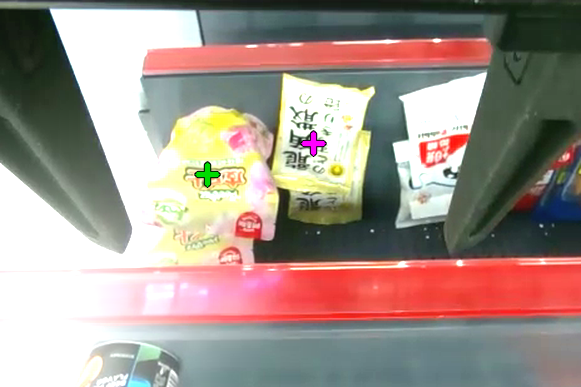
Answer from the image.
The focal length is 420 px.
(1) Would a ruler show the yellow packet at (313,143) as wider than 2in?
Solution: yep
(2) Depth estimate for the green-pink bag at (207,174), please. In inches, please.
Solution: 21.4in
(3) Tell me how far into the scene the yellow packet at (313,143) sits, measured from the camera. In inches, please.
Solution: 24.6in
